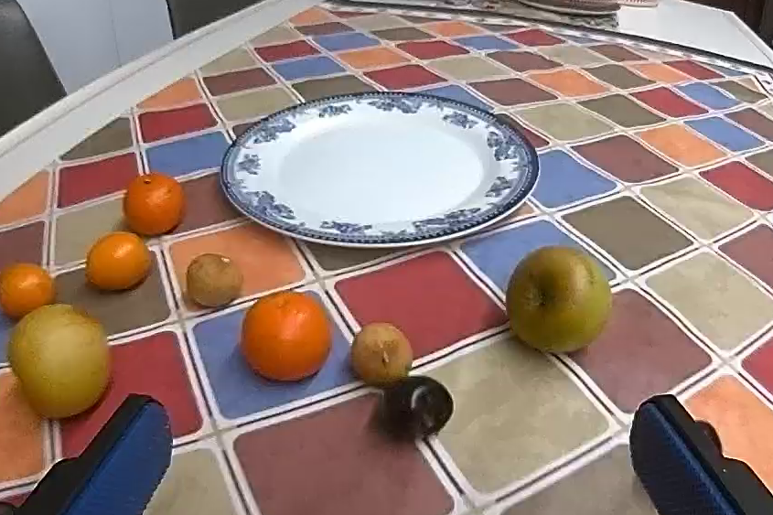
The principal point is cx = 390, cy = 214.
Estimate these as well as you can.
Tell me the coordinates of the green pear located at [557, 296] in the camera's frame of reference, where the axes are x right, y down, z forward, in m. [0.067, 0.028, 0.234]
